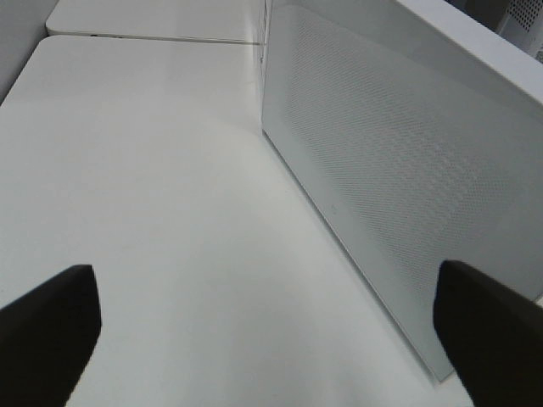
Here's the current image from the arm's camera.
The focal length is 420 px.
**Question:** I'd like the distance from the camera to pixel [111, 165]. I need it in inches.
**Answer:** about 19.2 in

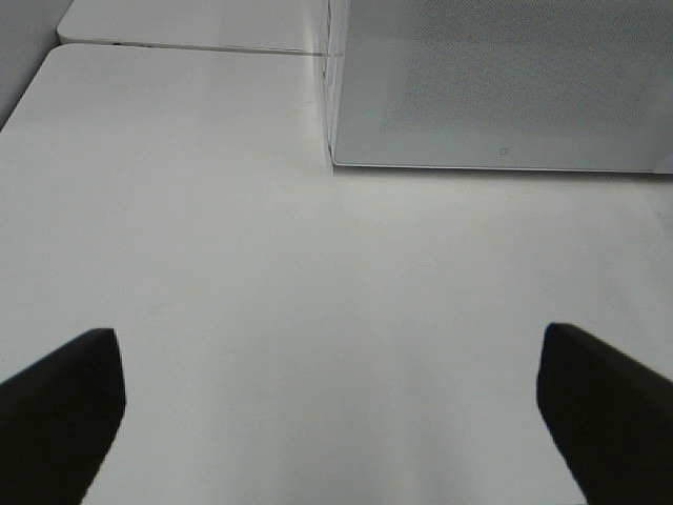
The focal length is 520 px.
**Question:** I'd like the distance from the camera to pixel [305, 303]. I need it in inches.
**Answer:** about 16.6 in

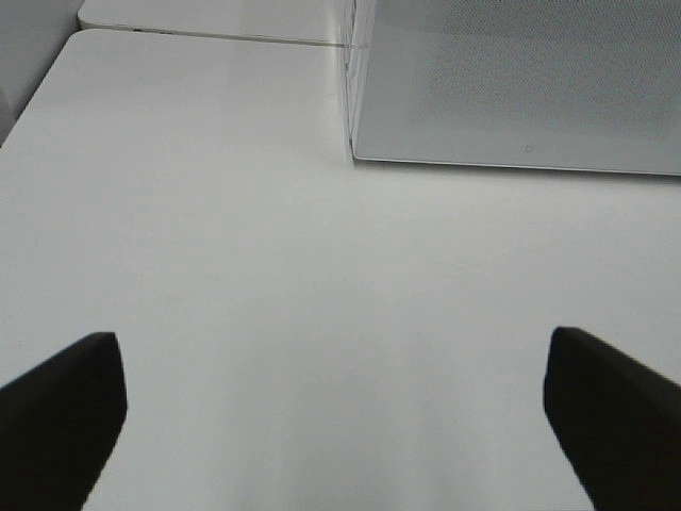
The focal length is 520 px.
**Question:** I'd like the distance from the camera to pixel [677, 258]. I need it in inches.
**Answer:** about 17.7 in

